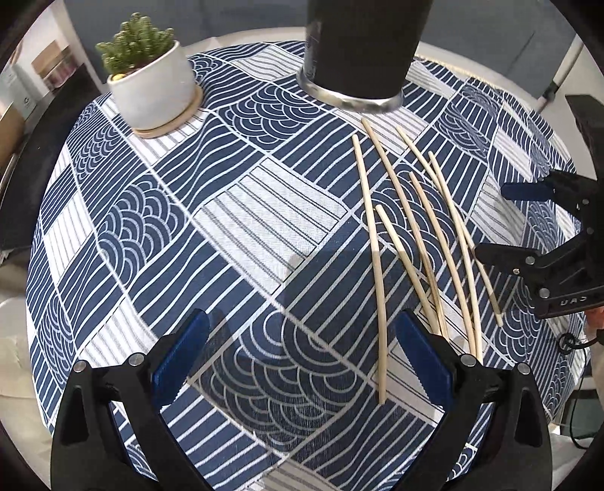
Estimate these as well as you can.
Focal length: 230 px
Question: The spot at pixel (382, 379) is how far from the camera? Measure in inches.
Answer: Approximately 4.6 inches.

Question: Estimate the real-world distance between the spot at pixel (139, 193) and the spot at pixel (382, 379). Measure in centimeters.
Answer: About 21.7 centimeters.

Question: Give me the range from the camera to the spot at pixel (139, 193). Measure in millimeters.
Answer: Roughly 151 millimeters.

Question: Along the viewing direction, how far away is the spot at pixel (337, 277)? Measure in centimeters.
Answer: Looks like 13.6 centimeters.

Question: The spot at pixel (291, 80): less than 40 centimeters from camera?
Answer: yep

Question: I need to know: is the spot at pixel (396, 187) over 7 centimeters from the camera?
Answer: yep

